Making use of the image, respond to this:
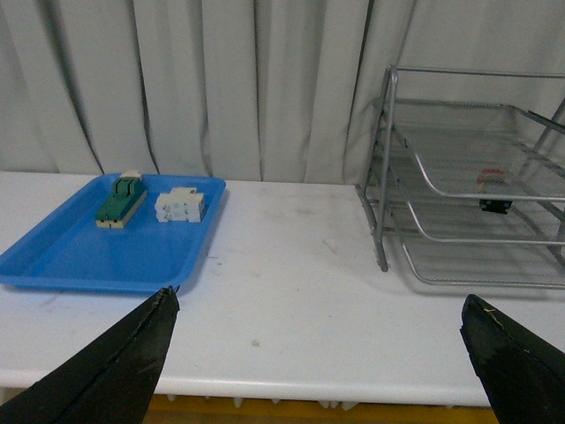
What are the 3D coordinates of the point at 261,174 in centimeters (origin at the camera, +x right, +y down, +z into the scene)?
(-4.4, -9.2, 76.0)

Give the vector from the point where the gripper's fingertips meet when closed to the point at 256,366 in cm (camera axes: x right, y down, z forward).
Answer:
(-3.6, 13.7, 27.3)

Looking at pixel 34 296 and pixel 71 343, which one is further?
pixel 34 296

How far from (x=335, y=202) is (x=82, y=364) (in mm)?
650

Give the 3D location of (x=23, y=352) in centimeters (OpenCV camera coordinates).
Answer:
(-28.4, 14.8, 38.3)

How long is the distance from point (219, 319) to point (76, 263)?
0.25 metres

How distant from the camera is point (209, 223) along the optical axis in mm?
575

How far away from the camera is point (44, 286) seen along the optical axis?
1.443ft

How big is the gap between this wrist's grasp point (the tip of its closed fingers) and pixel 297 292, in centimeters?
38.1

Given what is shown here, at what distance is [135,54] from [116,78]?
60 millimetres

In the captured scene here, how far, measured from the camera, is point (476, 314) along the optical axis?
9.3 cm

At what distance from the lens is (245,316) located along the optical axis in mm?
435

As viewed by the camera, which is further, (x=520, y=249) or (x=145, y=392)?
(x=520, y=249)

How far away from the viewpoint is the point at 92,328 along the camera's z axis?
0.41m

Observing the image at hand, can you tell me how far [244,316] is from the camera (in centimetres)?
43.5

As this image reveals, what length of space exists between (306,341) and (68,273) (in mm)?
350

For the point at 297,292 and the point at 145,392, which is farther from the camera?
the point at 297,292

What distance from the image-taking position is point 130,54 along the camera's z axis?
0.62 m

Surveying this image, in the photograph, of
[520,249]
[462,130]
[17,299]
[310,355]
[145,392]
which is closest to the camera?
[145,392]

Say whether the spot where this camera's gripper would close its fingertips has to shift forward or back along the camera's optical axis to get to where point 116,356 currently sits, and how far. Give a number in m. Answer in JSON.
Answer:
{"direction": "back", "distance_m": 0.030}

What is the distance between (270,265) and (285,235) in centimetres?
8.5

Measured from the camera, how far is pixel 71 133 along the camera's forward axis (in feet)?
2.32

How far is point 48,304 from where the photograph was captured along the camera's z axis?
44.4 centimetres

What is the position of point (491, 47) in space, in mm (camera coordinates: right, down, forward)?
(358, -291, 598)

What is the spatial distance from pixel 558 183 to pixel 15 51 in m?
0.95

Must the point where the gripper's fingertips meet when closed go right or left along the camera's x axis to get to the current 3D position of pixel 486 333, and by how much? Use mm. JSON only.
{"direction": "right", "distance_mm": 42}

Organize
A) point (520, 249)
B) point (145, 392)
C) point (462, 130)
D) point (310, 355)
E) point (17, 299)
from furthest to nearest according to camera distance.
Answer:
point (462, 130) → point (520, 249) → point (17, 299) → point (310, 355) → point (145, 392)
